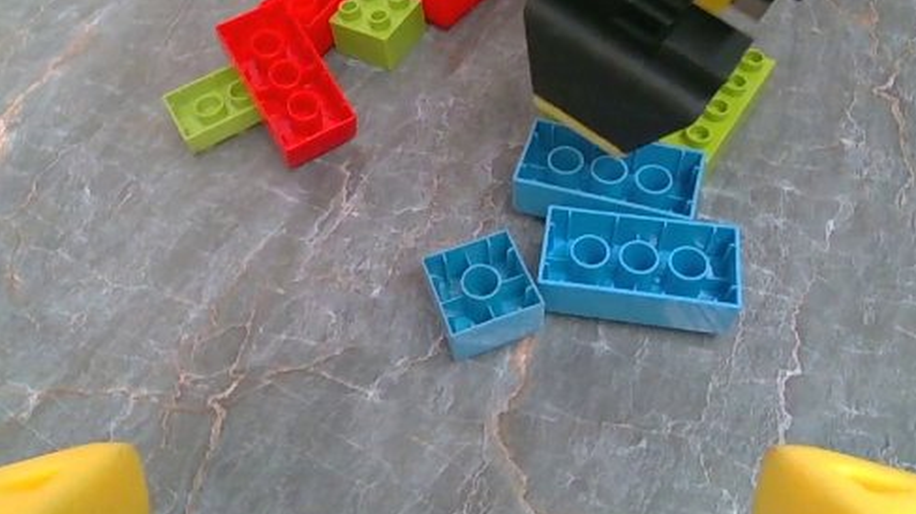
From the camera's view, is it false that the blue brick at pixel (629, 269) is to the left of the gripper?
A. no B. yes
Answer: B
Would the blue brick at pixel (629, 269) survive a crop that discards everything to the left of the gripper?
A. no B. yes
Answer: B
